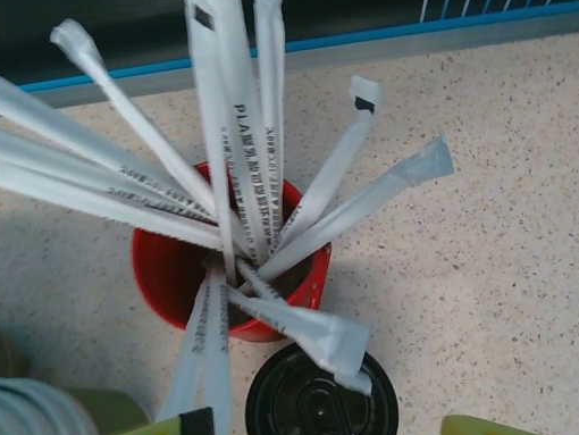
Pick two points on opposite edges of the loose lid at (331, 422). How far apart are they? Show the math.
True size ≈ 8.9 cm
Edge pixels: (246, 411), (397, 431)
Size in pixels = √((397 - 246)² + (431 - 411)²) = 152 px
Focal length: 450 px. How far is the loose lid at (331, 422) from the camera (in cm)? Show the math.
Depth = focal length × true size / size in pixels = 450 × 8.9 / 152 = 26.3 cm
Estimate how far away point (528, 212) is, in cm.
34.0
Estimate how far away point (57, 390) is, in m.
0.227
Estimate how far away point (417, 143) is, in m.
0.357
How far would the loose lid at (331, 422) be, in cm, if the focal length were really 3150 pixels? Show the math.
Depth = focal length × true size / size in pixels = 3150 × 8.9 / 152 = 184.4 cm
